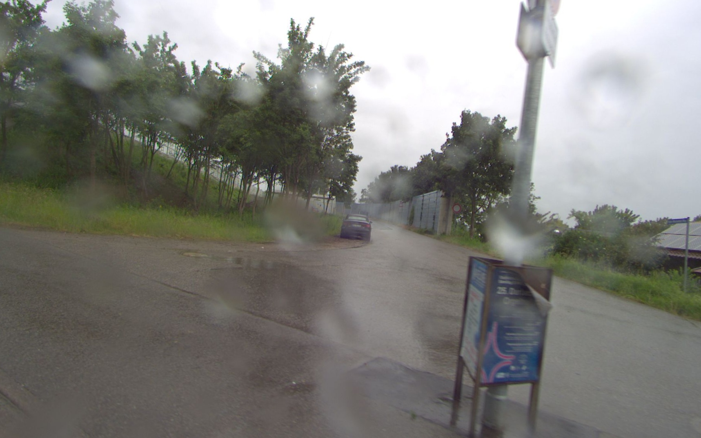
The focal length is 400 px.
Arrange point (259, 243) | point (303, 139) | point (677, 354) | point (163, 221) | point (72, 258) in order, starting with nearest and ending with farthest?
point (677, 354) → point (72, 258) → point (163, 221) → point (259, 243) → point (303, 139)

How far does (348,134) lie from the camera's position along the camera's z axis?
32919 millimetres

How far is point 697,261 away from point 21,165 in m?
41.3

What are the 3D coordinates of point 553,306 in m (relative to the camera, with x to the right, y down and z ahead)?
(1.58, 0.65, 3.10)

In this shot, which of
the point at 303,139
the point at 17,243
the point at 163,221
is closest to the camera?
the point at 17,243

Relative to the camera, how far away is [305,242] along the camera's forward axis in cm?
1775

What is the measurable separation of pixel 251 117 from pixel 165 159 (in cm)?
4220

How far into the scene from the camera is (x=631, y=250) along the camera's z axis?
23613mm

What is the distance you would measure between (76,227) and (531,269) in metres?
13.2

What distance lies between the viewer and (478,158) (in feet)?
102

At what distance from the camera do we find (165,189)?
123ft

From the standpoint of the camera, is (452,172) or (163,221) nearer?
(163,221)

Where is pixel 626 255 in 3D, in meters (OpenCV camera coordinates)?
(16.22, 2.07, 23.49)

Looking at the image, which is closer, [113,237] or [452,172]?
[113,237]

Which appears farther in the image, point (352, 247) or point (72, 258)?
point (352, 247)

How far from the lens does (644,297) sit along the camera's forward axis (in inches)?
475

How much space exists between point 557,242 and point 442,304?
2696 centimetres

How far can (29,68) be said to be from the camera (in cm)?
2660

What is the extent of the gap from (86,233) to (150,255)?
408 centimetres

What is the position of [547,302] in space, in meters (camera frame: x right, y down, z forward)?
(1.49, 0.61, 3.04)

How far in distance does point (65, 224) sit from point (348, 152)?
20373 millimetres

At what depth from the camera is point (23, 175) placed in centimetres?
2596

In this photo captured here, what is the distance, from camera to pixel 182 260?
9368 mm
